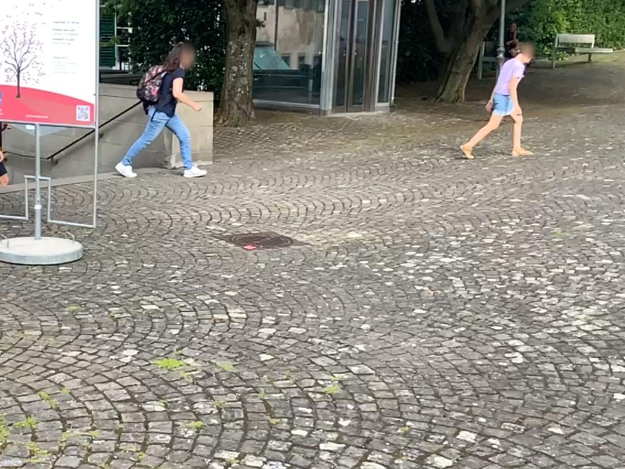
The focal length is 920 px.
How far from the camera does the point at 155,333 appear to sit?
4816 millimetres

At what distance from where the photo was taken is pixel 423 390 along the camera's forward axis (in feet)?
14.0

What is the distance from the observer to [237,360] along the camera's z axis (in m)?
4.51

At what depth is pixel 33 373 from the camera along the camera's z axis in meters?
4.11

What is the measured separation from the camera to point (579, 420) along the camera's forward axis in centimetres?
399
